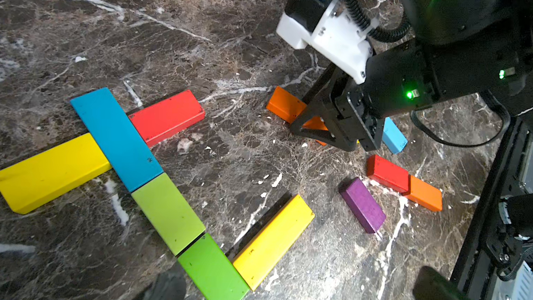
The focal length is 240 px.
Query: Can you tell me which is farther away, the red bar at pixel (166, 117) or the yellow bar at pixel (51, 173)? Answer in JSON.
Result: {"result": "red bar"}
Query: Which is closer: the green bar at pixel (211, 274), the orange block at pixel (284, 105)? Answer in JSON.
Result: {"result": "green bar"}
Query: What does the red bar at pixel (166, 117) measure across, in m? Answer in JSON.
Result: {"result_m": 0.033}
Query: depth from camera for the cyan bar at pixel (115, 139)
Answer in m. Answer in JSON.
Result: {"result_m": 0.201}
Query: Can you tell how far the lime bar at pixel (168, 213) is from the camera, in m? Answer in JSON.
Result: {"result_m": 0.199}
